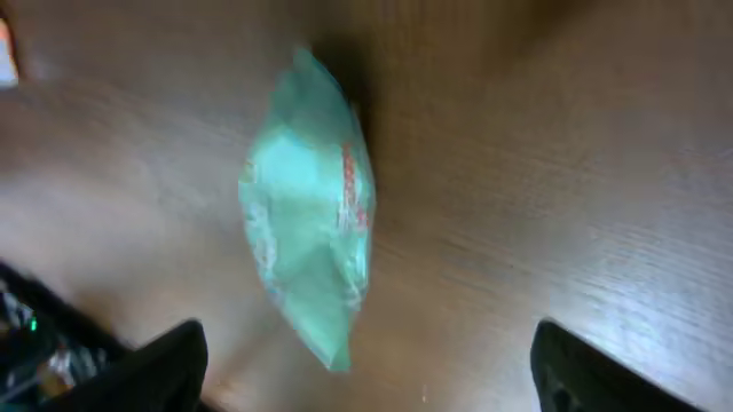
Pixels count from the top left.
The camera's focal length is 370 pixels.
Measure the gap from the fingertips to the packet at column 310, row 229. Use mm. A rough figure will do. The packet at column 310, row 229 is located 55 mm from the end effector's fingertips.
